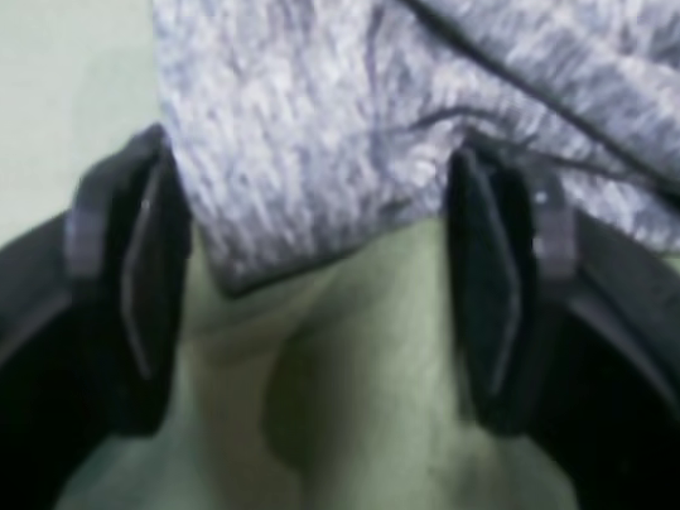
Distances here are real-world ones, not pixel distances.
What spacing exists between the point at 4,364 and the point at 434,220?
0.073 metres

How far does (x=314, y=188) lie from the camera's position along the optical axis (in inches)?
4.13

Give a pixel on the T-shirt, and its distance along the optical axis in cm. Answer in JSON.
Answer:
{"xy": [314, 91], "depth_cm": 10.7}

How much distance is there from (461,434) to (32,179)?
0.088m

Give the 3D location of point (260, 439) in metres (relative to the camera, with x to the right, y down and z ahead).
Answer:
(-0.014, 0.032, 0.119)

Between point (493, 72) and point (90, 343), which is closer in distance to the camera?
point (90, 343)

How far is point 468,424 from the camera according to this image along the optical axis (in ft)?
0.388

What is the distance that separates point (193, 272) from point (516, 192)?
62mm

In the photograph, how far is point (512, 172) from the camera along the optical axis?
0.084 metres

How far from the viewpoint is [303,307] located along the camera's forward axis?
12.2 cm

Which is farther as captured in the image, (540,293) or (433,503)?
(433,503)

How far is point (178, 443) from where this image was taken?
0.393 ft

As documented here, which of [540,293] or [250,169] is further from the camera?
[250,169]

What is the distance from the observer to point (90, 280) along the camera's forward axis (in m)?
0.075

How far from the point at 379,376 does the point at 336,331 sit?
0.011 metres

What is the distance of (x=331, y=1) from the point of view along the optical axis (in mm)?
109

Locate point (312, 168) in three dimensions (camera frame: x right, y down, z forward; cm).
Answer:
(-0.4, -1.3, 10.4)

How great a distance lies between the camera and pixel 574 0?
0.113m
